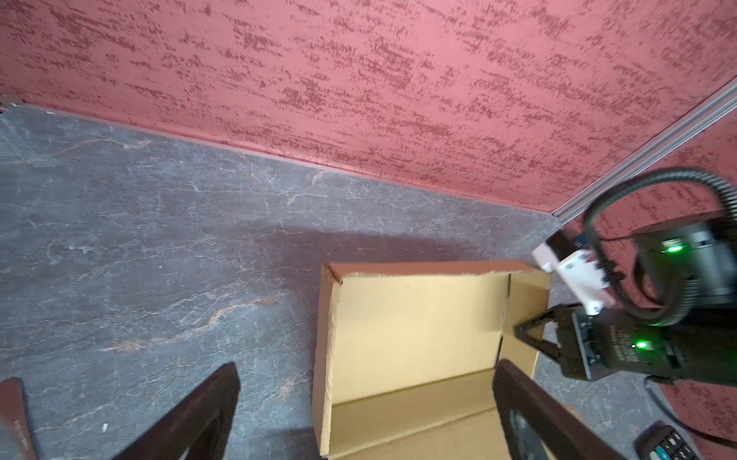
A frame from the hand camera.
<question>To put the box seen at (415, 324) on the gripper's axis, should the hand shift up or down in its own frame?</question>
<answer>down</answer>
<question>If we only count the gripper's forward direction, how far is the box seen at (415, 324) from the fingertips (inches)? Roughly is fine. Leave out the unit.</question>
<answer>7</answer>
